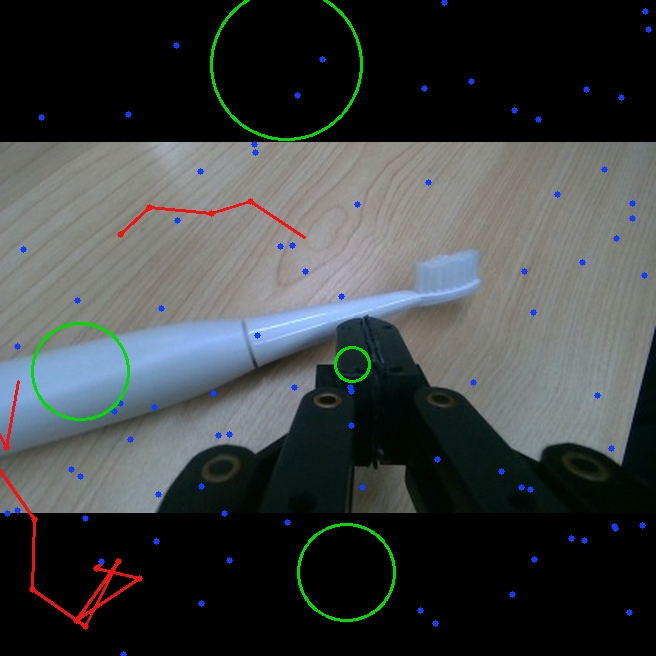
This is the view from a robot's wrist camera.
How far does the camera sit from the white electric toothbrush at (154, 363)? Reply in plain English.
That's 95 mm.
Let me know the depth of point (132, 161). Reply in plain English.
Looks like 142 mm.
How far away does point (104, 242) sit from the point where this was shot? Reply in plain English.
It's roughly 127 mm from the lens.
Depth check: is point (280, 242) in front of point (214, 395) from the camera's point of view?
nope
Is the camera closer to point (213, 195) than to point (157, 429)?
nope
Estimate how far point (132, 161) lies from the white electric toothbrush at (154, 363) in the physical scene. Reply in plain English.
Close to 100 mm.
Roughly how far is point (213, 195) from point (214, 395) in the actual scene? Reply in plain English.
It's about 83 mm.
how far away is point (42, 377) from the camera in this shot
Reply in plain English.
Around 88 mm.
